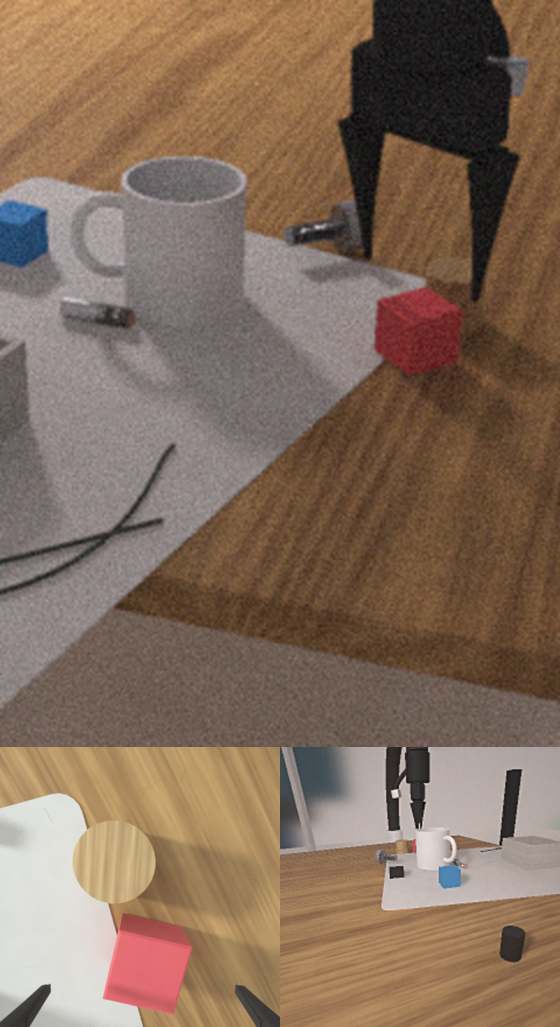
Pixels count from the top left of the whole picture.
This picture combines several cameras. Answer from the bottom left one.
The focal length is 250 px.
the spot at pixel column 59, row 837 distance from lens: 6 inches.
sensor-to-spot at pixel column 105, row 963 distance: 7 inches.
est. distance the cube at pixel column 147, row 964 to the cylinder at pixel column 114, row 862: 2 inches.
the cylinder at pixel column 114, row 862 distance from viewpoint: 5 inches.
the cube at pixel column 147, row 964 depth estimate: 5 inches.
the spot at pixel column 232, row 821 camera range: 7 inches.
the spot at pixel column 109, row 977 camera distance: 5 inches.
